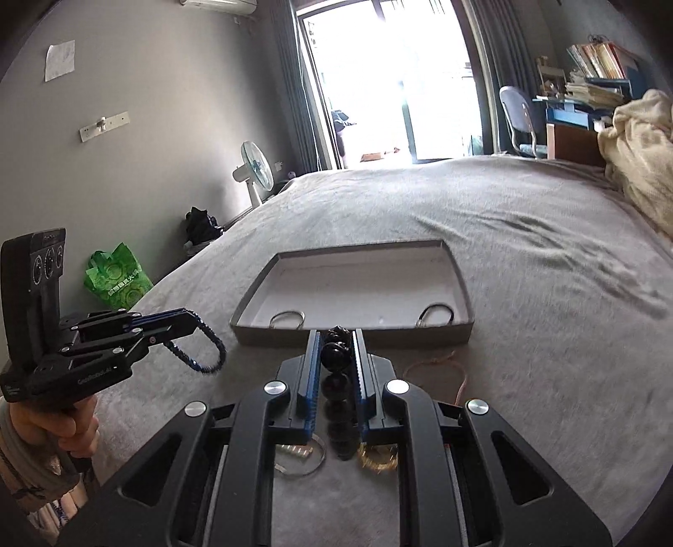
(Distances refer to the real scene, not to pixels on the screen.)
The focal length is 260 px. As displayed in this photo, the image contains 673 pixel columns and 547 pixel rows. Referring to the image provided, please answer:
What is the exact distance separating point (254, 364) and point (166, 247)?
58.43 inches

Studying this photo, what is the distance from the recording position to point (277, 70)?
6.531 ft

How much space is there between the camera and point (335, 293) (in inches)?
15.32

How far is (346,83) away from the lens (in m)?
2.346

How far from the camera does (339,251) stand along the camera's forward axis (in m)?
0.442

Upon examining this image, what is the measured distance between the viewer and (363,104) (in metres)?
2.464

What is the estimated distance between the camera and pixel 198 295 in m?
0.463

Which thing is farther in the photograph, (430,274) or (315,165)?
(315,165)

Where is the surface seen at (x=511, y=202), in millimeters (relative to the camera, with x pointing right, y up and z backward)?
(463, 192, -536)

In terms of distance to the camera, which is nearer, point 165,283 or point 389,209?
point 165,283

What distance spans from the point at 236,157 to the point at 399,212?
1.794 metres

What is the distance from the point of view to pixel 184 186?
146.9 centimetres

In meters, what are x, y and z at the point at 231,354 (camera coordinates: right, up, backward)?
(-0.135, -0.104, -0.315)

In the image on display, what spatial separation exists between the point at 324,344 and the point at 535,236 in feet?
1.641

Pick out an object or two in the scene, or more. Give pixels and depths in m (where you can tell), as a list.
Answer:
- thin pinkish bracelet (438,366)
- gold bracelet (377,459)
- shallow grey tray (465,303): 0.279 m
- silver bangle (301,461)

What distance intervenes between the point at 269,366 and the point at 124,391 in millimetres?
247

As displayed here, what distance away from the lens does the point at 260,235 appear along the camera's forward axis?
2.141 ft

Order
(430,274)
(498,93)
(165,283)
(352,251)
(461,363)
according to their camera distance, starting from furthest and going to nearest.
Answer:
(498,93)
(165,283)
(352,251)
(430,274)
(461,363)
